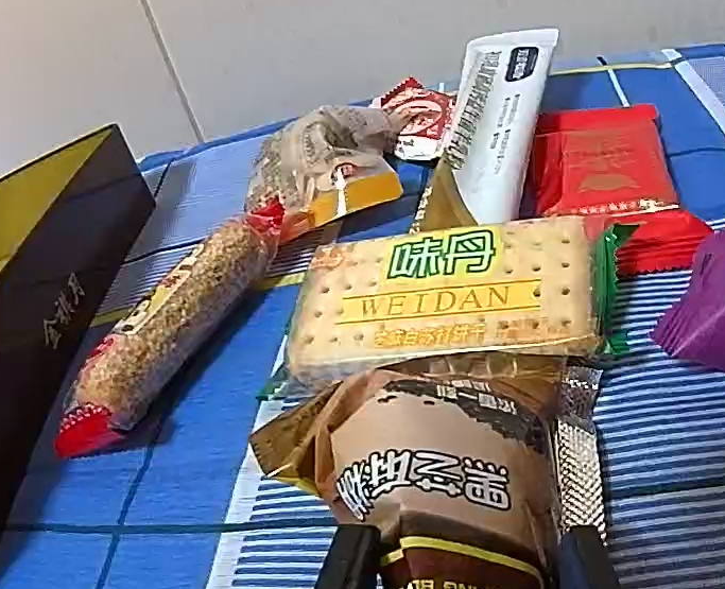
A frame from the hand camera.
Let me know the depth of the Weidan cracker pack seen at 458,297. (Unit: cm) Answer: Around 17.3 cm
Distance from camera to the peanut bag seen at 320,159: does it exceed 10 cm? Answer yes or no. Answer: Yes
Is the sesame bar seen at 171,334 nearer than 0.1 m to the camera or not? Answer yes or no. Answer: No
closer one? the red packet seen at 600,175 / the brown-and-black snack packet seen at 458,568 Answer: The brown-and-black snack packet
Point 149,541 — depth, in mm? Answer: Around 165 mm
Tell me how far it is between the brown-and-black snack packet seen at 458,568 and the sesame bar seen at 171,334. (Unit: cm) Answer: Around 14.1 cm
